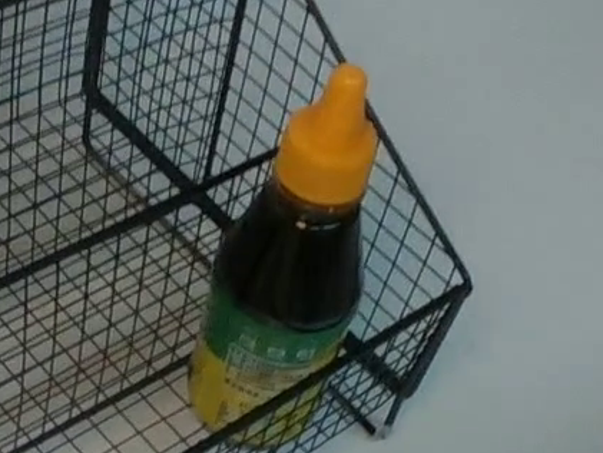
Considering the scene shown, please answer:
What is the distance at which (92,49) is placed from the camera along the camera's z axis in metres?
0.660

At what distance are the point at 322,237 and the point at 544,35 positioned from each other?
0.409 meters

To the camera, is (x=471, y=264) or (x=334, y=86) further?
(x=471, y=264)

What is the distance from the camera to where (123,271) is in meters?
0.613

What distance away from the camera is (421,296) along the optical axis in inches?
25.37

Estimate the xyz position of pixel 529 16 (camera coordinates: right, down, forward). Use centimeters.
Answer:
(13.7, -12.7, 82.7)

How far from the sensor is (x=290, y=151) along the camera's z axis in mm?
441

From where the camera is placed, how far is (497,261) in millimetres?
677

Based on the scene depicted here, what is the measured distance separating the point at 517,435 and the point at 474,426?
0.066 feet

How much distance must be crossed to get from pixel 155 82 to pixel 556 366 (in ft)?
0.848

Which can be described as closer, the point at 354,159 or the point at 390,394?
the point at 354,159

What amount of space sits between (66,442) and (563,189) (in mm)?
324

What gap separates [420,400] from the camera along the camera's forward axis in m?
0.603

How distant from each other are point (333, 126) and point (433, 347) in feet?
0.543

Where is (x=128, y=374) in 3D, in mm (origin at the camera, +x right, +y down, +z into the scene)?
(-77, 66, 573)

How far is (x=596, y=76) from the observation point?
80.2cm

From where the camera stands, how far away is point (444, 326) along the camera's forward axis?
1.839 feet

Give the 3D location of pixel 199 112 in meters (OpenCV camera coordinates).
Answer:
(-0.055, -0.061, 0.701)

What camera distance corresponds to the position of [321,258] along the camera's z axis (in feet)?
1.497

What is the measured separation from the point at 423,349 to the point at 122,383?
13.3cm
